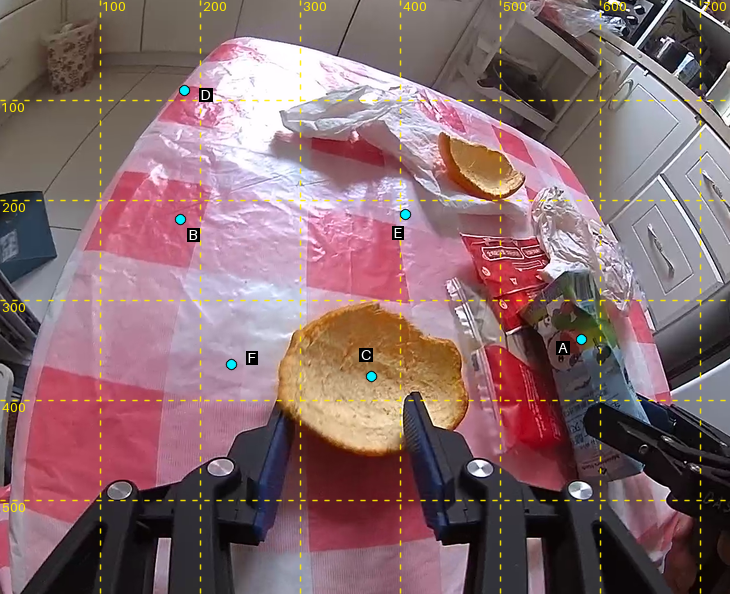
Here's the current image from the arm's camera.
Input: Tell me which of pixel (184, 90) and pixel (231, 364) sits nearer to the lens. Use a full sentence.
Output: Of pixel (184, 90) and pixel (231, 364), the camera is closer to pixel (231, 364).
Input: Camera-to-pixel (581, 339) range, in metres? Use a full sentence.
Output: The distance between the lens and pixel (581, 339) is 0.163 metres.
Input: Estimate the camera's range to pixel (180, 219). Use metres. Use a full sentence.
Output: Seen from the camera, pixel (180, 219) lies at a depth of 0.149 metres.
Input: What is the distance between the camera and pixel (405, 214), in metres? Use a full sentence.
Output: Seen from the camera, pixel (405, 214) lies at a depth of 0.216 metres.
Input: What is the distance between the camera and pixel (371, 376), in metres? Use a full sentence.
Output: The distance between the camera and pixel (371, 376) comes out to 0.123 metres.
